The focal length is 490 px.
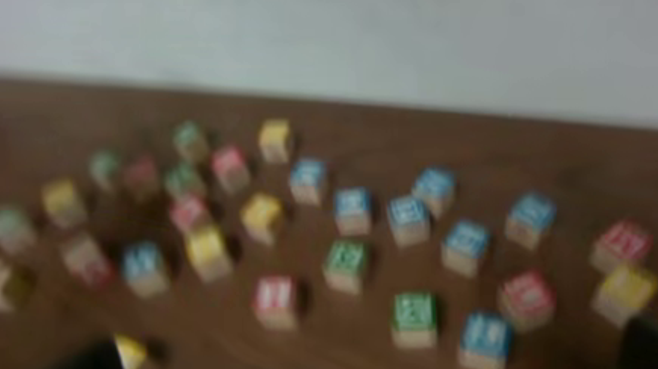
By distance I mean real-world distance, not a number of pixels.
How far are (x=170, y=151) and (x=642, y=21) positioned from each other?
1.781 ft

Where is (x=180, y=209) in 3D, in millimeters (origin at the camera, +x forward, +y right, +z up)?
(518, -152, -26)

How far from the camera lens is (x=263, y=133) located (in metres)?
0.577

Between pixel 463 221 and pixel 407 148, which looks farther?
pixel 407 148

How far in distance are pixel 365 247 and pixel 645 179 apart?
284mm

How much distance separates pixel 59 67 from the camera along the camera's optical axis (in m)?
0.808

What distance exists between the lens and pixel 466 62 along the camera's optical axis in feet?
1.766

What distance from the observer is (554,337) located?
380mm

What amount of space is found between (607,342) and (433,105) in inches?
13.00

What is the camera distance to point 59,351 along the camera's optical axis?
0.466 meters

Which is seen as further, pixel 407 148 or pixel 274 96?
pixel 274 96

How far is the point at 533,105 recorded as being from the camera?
54.6 cm

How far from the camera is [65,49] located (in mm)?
769

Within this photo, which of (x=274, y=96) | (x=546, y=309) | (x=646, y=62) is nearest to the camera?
(x=546, y=309)

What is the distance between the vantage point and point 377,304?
432mm

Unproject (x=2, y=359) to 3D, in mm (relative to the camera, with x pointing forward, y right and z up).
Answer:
(473, -305, -164)

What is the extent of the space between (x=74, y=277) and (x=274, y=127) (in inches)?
10.44

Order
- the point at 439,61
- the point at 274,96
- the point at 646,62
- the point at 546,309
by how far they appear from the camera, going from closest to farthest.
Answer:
the point at 546,309 → the point at 646,62 → the point at 439,61 → the point at 274,96

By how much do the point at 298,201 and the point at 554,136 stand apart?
289 mm

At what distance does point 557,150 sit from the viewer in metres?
0.511

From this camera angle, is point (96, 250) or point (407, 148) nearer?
point (96, 250)

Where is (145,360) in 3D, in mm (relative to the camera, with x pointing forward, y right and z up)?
(433, -158, -153)

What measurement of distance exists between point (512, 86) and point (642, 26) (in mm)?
137
